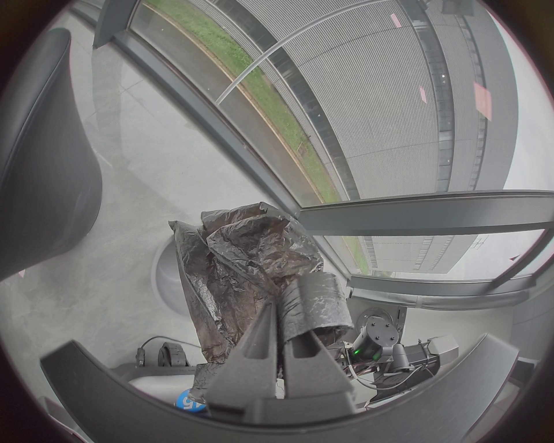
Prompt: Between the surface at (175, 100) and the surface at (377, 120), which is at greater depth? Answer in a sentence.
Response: Checking the surface at (175, 100) against the surface at (377, 120), the farther from the camera turns out to be the surface at (175, 100).

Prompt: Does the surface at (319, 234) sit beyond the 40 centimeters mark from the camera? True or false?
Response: True

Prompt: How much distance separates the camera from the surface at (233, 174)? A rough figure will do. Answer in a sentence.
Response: The surface at (233, 174) appears at a camera distance of 64 centimeters.

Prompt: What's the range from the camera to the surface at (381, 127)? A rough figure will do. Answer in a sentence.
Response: The z-distance from the camera to the surface at (381, 127) is 37 centimeters.

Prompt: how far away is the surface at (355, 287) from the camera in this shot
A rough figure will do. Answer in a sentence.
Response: By my estimate, the surface at (355, 287) is 177 centimeters from the camera.

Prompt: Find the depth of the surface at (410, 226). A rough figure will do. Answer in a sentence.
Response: Measured from the camera, the surface at (410, 226) is 50 centimeters away.

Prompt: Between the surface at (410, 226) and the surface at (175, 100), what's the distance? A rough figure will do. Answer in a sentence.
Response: The straight-line distance between the surface at (410, 226) and the surface at (175, 100) is 109 centimeters.

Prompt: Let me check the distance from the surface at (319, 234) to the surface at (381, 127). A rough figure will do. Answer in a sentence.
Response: Measured in 3D, the distance from the surface at (319, 234) to the surface at (381, 127) is 59 centimeters.

